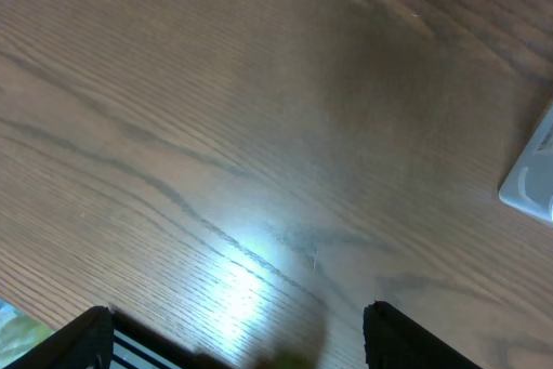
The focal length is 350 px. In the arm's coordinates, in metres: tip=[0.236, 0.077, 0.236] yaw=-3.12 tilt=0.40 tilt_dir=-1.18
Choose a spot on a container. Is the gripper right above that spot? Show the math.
Container: pixel (548, 188)
Going straight down, the gripper lands at: (289, 209)
Gap right in the picture ≈ 0.175 m
Gap up in the picture ≈ 0.027 m
Picture right, in the arm's axes = (cos(yaw), sin(yaw)) = (cos(-3.12), sin(-3.12)) = (-1.000, -0.022)
Picture up, in the arm's axes = (-sin(yaw), cos(yaw)) = (0.022, -1.000)
Move = gap right × picture right + gap up × picture up = 0.175 × (-1.000, -0.022) + 0.027 × (0.022, -1.000) = (-0.174, -0.031) m
Target = tip + move = (0.236, 0.077) + (-0.174, -0.031) = (0.062, 0.046) m
Length of the move = √((-0.174)² + (-0.031)²) = 0.177 m
Lined up (within 0.02 m)? 0.177 ≥ 0.02, so no
